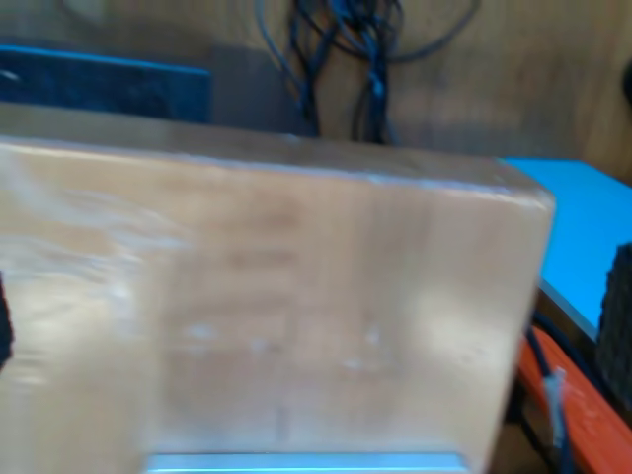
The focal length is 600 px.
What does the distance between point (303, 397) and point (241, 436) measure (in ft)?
0.097

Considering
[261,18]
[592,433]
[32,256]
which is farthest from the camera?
[261,18]

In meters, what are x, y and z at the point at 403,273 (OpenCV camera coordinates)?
(0.029, 0.014, 0.215)

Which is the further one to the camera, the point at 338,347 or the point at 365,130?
the point at 365,130

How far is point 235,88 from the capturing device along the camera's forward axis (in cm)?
46.3

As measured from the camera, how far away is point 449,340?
0.231 meters

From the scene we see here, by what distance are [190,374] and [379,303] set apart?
0.242ft

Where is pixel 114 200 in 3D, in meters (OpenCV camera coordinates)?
(-0.065, -0.011, 0.188)

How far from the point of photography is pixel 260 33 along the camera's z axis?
0.451 meters

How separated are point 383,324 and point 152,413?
3.61 inches

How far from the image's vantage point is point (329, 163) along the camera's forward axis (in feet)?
0.658

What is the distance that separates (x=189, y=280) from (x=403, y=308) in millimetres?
78

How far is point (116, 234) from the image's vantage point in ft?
0.632

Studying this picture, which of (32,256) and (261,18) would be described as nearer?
(32,256)

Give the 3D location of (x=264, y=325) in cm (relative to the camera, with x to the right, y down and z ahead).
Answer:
(-2.1, 3.2, 21.6)

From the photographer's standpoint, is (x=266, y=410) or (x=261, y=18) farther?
(x=261, y=18)

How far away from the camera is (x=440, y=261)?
21.5cm

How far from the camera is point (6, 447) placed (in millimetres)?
220

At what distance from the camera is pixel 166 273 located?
0.660ft

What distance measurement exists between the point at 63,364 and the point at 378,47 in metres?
0.356

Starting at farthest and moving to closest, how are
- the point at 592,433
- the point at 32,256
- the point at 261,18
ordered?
the point at 261,18 > the point at 592,433 > the point at 32,256

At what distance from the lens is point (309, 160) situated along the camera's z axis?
0.202 meters

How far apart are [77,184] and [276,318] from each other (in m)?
0.080
